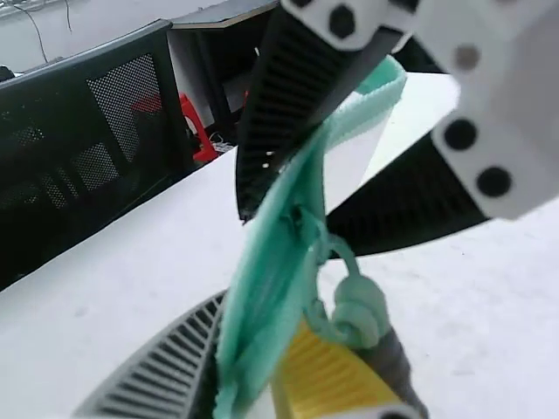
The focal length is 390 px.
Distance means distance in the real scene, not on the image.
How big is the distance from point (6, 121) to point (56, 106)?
0.06 m

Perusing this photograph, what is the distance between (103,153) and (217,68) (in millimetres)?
1441

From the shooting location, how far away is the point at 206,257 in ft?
1.27

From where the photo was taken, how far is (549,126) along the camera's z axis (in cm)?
6.3

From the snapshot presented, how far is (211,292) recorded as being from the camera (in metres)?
0.35

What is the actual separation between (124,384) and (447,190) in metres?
0.08

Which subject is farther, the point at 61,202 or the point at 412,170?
the point at 61,202

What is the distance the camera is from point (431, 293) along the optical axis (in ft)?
0.93

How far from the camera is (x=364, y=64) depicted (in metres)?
0.09

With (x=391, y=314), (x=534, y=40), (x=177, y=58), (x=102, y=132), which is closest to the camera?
(x=534, y=40)

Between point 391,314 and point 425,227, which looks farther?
point 391,314

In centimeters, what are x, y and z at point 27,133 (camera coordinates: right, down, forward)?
(-30.4, -9.2, 47.9)

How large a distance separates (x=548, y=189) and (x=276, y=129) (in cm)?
6.4

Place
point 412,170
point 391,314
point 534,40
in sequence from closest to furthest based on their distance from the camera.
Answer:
1. point 534,40
2. point 412,170
3. point 391,314

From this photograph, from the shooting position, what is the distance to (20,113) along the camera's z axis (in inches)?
17.90

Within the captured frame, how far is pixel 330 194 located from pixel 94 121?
346mm

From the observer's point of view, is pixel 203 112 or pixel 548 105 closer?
pixel 548 105

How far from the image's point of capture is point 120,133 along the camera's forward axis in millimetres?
580

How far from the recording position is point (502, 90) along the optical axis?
2.55 inches

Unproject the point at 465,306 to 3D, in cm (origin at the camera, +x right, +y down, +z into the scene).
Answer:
(12.6, 6.7, 26.9)

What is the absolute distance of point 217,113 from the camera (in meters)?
2.00

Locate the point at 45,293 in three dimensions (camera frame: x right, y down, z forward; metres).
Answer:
(-0.247, 0.090, 0.420)

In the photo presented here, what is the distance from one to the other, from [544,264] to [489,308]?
54 millimetres
